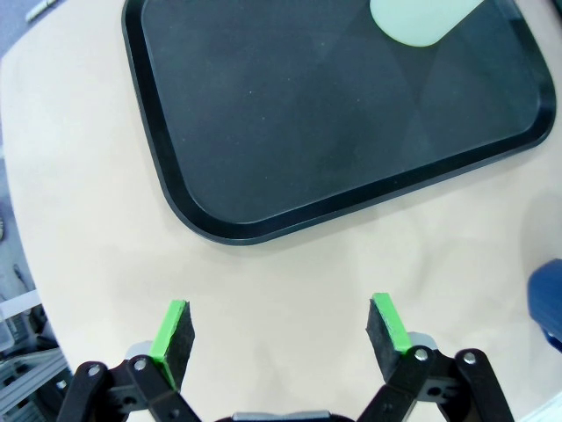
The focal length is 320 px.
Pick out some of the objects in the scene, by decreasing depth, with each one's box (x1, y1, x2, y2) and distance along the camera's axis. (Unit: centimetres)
1. black tray: [123, 0, 556, 244]; 22.1 cm
2. light green cup: [371, 0, 484, 47]; 17.6 cm

